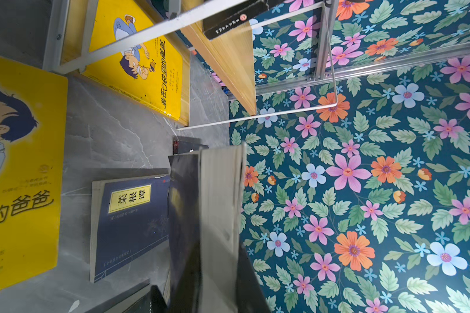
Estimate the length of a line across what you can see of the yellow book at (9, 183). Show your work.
Real size ~ 21.0 cm
Endpoints: (9, 60), (9, 285)
Size in pixels = 285 - 60 = 225 px
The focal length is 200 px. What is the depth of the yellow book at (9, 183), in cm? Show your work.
Distance from the camera = focal length * real size / size in pixels = 200 * 21.0 / 225 = 18.7 cm
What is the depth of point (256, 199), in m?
0.864
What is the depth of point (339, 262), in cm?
71.0
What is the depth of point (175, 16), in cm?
16.0
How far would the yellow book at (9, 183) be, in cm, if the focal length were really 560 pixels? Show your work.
Distance from the camera = focal length * real size / size in pixels = 560 * 21.0 / 225 = 52.3 cm
